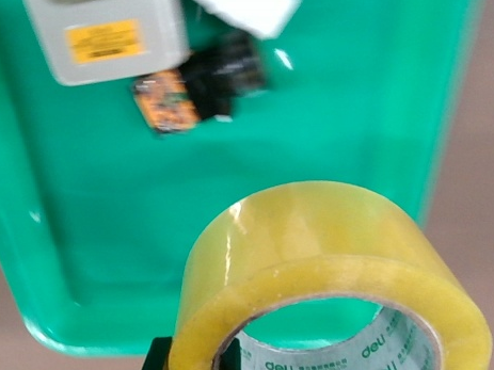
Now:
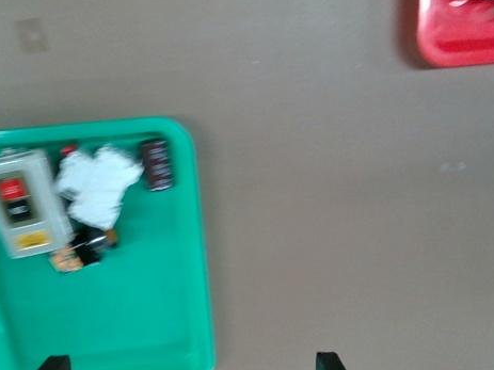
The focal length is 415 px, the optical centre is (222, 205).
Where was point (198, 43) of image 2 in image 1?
out of view
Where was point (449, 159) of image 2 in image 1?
out of view
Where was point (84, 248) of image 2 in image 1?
[209, 81]
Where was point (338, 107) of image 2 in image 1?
out of view
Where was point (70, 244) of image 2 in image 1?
[179, 71]
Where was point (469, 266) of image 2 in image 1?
out of view
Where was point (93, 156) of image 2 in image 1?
out of view
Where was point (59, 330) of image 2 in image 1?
[137, 239]
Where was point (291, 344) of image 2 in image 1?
out of view
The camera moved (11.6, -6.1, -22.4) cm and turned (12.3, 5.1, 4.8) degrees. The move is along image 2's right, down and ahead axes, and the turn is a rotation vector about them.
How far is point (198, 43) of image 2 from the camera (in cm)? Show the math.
In image 1: out of view, so can't triangulate
Estimated depth ≈ 40.9 cm
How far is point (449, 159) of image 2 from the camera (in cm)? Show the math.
In image 1: out of view, so can't triangulate
Estimated depth ≈ 48.6 cm
